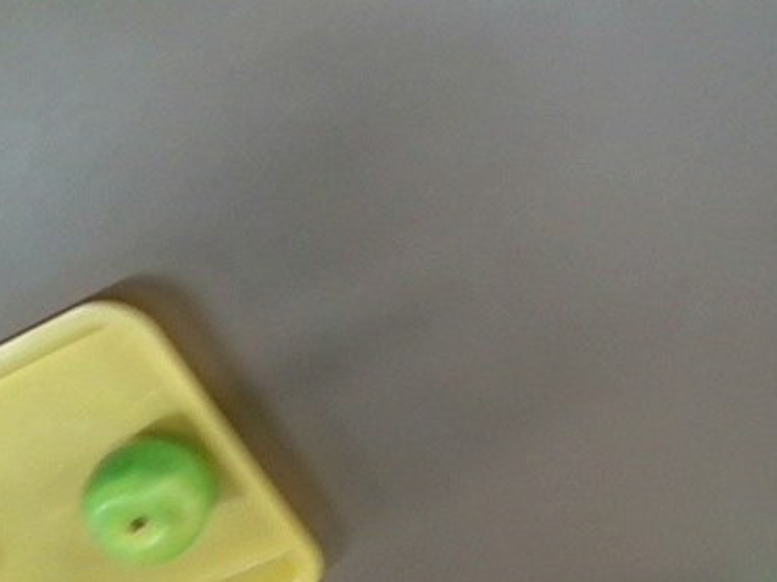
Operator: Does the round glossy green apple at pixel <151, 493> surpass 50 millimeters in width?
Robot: yes
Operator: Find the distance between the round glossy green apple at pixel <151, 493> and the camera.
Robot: around 0.505 meters
